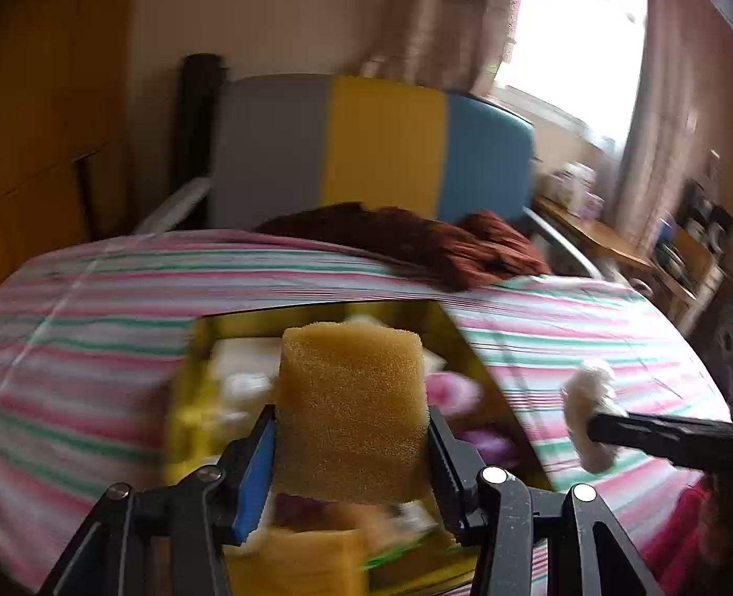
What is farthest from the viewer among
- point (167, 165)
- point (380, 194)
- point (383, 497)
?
point (167, 165)

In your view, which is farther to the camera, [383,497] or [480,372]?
[480,372]

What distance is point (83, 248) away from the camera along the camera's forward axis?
0.480 m

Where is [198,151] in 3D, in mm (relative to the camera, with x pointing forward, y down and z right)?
(925, -527, -571)

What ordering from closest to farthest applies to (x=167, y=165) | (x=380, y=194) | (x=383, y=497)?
(x=383, y=497) → (x=380, y=194) → (x=167, y=165)

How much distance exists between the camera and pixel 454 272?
0.485 metres

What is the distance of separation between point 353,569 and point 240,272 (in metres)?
0.418

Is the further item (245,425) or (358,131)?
(358,131)

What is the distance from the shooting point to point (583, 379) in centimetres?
17.1

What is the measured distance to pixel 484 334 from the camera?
417 mm

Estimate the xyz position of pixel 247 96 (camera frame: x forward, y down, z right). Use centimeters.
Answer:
(83.9, -66.7, -37.1)

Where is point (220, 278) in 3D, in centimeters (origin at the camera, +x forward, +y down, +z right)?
(43.9, -3.1, -21.5)

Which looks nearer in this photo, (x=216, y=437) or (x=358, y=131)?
(x=216, y=437)

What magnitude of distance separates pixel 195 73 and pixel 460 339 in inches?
47.05

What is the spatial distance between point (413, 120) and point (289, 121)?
1.294 ft

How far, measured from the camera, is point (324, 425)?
0.321 ft

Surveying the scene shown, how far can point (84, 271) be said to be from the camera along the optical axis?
0.416 meters

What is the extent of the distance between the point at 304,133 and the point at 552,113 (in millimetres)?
1212

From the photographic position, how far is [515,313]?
1.577 feet

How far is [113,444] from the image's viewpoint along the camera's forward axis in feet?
0.676

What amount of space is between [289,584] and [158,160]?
149.1cm

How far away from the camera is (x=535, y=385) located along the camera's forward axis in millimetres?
352

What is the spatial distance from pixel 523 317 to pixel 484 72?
3.290 ft
